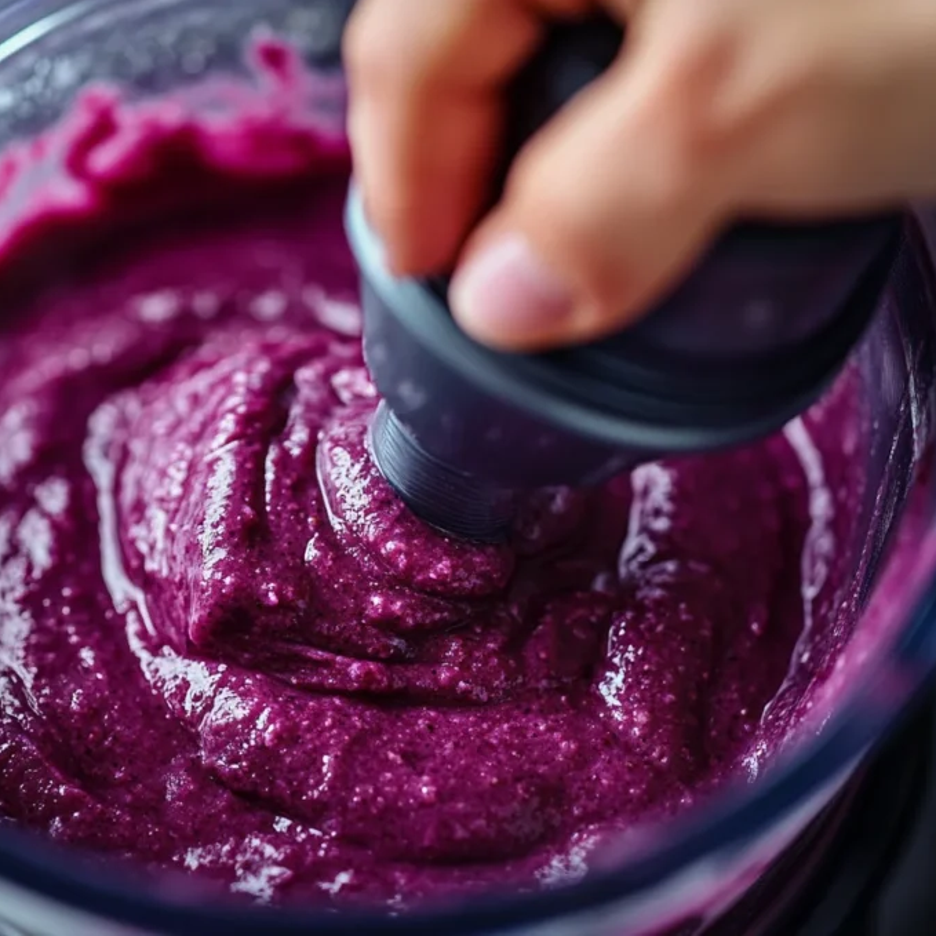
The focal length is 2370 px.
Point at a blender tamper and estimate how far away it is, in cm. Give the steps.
Position in the image: (622, 378)
Edges: (377, 419), (893, 258)
Apparent span = sqrt((893 - 377)^2 + (419 - 258)^2) = 541 px
Physical span ≈ 6.5 cm
Distance from the camera = focal length * physical span / apparent span = 2370 * 6.5 / 541 = 28.5 cm
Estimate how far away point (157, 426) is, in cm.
41.6
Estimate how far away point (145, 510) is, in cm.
40.5
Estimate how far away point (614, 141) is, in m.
0.25
